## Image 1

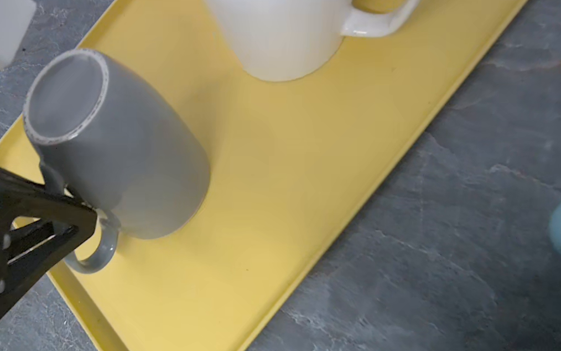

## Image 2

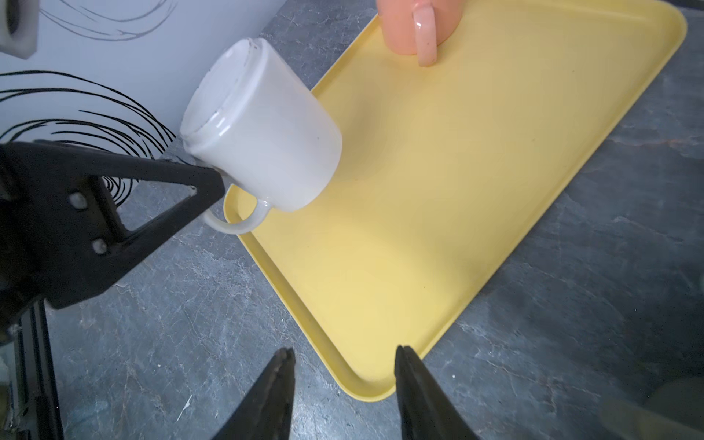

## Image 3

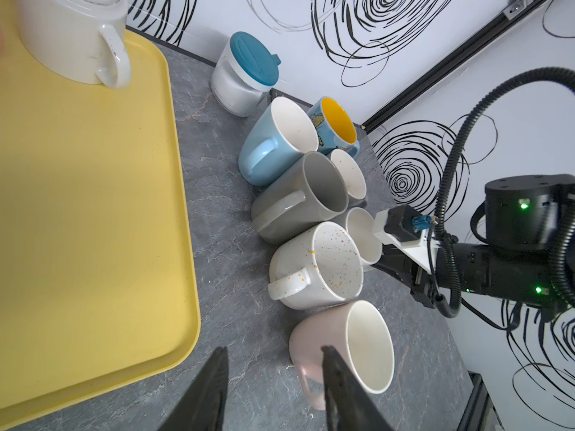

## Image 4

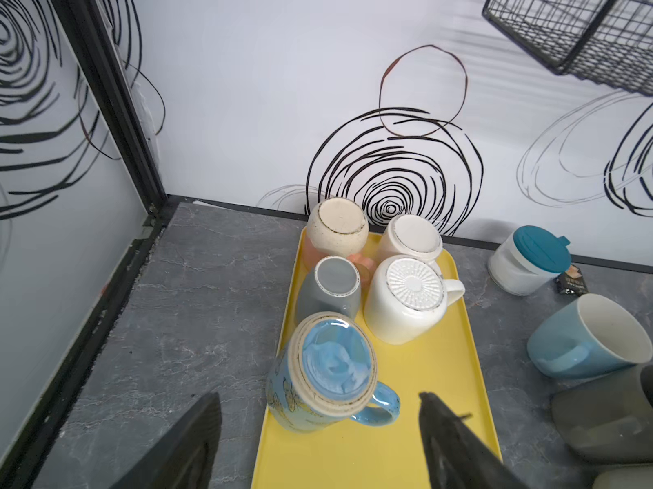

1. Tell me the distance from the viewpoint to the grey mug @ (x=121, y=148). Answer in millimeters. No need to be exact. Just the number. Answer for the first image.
175
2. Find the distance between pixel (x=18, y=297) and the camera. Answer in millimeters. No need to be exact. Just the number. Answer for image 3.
166
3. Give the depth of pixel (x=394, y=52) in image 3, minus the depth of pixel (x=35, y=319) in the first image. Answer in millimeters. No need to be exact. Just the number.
361
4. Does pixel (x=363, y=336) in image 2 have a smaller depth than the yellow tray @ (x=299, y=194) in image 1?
Yes.
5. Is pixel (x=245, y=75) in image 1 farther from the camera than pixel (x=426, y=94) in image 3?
No.
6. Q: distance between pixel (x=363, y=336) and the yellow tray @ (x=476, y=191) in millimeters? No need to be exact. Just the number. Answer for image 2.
150
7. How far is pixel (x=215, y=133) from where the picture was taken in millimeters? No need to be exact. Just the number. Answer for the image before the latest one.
361
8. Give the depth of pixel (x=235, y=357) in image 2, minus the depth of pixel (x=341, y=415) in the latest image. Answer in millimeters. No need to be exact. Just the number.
34
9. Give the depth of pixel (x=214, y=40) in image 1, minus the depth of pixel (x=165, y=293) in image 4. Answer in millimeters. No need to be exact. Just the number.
-72
